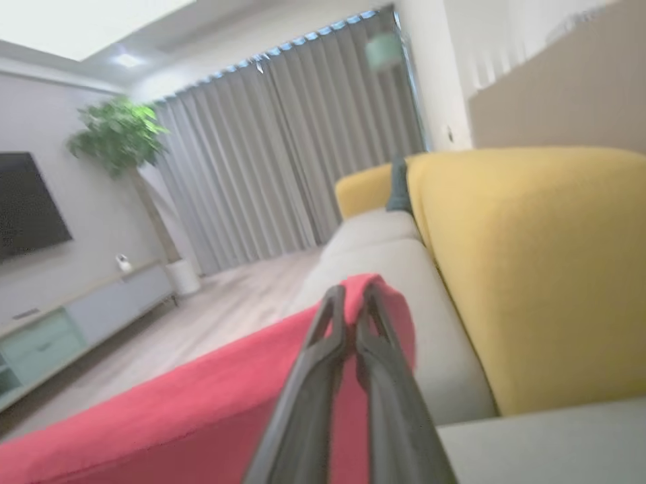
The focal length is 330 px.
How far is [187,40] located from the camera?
355.7 centimetres

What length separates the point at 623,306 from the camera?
43.4 centimetres

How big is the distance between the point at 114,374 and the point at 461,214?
2.353m

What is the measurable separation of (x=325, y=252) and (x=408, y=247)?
578 mm

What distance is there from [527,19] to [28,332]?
119.92 inches

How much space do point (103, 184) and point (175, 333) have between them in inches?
69.10

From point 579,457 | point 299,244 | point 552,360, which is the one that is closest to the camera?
point 579,457

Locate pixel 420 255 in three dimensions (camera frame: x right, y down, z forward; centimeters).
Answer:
(40.4, 5.7, 134.2)

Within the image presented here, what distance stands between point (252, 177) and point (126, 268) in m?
1.626

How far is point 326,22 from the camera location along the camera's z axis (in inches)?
134.97

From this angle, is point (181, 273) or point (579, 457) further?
point (181, 273)

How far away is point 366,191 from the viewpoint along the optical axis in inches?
111.61

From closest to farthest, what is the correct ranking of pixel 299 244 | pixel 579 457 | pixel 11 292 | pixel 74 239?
pixel 579 457, pixel 11 292, pixel 74 239, pixel 299 244

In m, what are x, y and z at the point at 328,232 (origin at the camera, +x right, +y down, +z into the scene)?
(0.065, -0.103, 3.962)

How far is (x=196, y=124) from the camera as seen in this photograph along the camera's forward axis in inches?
156.20

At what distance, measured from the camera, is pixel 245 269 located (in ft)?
12.943

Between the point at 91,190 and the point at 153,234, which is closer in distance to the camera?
the point at 91,190

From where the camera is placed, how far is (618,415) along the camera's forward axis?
1.267ft

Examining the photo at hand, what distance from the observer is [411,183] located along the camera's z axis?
6.433 feet

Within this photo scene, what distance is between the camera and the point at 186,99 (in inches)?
154.68

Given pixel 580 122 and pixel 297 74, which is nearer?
pixel 580 122

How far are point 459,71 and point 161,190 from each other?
139.85 inches

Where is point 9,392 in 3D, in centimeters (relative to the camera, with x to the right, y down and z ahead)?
(-175.6, 84.4, 184.3)
